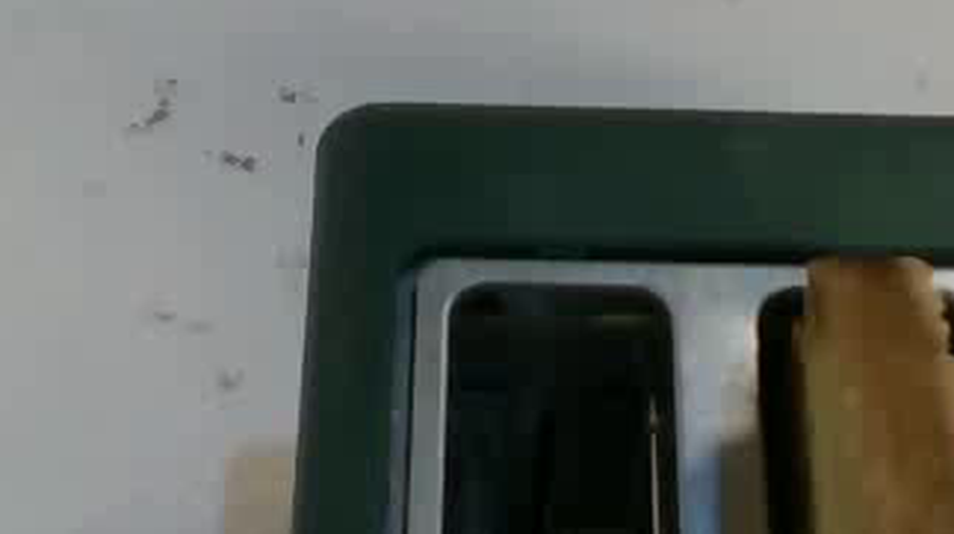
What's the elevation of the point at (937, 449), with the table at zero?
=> 21.2 centimetres
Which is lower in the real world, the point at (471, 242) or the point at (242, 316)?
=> the point at (242, 316)
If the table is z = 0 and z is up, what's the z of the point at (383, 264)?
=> 15.9 centimetres
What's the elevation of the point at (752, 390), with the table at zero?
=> 15.9 centimetres
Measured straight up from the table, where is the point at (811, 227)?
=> 16.1 centimetres
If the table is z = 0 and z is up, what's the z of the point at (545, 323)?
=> 14.9 centimetres
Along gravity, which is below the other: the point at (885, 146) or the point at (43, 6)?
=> the point at (43, 6)
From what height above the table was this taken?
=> 40.4 centimetres
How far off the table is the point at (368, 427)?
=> 15.6 centimetres
